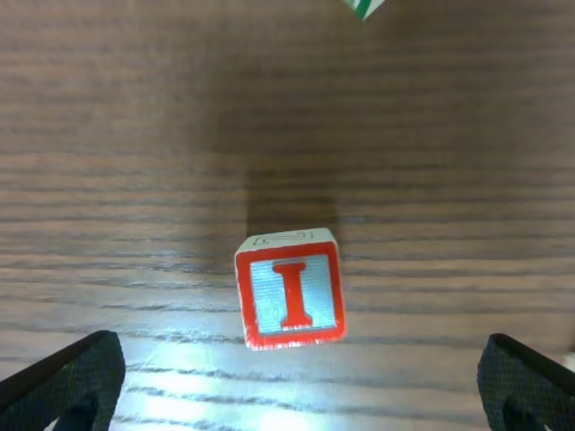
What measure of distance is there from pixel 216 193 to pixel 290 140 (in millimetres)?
32

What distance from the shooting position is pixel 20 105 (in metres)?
0.139

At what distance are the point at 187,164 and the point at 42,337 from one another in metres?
0.084

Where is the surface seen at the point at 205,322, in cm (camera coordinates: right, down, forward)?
(-3.0, 4.0, 14.4)

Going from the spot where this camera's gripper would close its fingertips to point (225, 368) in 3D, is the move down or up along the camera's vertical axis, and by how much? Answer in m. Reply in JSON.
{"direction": "down", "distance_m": 0.023}

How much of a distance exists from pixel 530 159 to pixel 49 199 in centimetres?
17.4

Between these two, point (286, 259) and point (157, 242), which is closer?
point (286, 259)

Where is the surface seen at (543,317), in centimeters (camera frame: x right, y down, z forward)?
(9.6, 3.8, 14.2)

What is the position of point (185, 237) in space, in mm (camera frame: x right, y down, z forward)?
(-37, 8, 142)

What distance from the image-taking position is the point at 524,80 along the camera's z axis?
0.442 feet

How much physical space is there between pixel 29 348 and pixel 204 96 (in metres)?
0.114

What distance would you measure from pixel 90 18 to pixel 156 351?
4.77 inches

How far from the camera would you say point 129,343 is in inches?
5.72

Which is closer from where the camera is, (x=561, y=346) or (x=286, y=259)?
(x=286, y=259)

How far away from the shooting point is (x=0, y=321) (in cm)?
14.6

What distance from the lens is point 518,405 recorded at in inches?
3.11

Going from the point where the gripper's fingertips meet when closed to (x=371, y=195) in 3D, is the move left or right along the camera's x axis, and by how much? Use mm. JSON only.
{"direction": "right", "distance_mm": 29}

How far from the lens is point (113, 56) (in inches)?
5.39

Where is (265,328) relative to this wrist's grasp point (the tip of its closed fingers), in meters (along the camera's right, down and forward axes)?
(-0.008, -0.002, 0.015)

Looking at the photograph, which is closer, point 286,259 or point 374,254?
point 286,259

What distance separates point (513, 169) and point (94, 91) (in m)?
0.152

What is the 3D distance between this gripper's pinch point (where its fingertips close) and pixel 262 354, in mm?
54

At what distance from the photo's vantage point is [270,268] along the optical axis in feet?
0.359

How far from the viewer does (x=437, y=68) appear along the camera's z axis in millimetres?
135

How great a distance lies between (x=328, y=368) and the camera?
0.475 ft
